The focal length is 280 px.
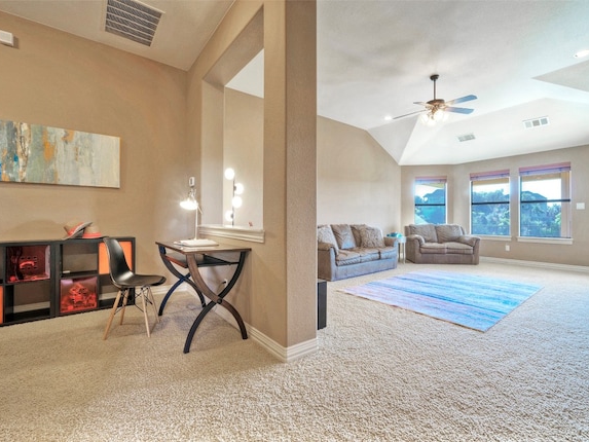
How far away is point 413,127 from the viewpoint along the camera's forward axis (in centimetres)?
586

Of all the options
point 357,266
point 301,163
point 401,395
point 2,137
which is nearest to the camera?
point 401,395

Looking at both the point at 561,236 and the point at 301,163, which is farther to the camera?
the point at 561,236

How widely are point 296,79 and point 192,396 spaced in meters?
2.13

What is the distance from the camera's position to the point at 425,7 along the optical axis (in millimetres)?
2653

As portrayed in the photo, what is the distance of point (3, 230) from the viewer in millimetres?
2776

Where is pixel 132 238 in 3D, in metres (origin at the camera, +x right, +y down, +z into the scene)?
(-1.84, 0.20, 3.17)

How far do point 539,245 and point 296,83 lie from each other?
6702mm

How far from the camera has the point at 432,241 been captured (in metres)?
6.57

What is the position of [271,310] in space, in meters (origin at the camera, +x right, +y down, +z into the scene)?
(-0.17, 0.68, 2.08)

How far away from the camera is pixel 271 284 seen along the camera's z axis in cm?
208

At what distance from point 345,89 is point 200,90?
7.53 ft

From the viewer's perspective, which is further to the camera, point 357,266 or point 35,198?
point 357,266

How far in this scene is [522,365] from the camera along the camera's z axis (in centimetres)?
191

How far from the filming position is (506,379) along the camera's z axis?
1.74 m

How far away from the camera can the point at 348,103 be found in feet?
16.4

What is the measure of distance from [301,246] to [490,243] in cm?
654

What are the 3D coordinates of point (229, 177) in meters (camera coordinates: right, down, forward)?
(-0.96, -0.65, 4.12)

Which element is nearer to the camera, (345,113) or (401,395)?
(401,395)

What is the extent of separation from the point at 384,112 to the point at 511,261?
4435 millimetres

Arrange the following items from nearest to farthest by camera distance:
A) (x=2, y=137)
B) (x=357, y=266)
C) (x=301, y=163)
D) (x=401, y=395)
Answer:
(x=401, y=395) < (x=301, y=163) < (x=2, y=137) < (x=357, y=266)

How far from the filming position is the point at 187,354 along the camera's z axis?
6.71ft

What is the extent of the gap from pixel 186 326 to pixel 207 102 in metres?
2.58
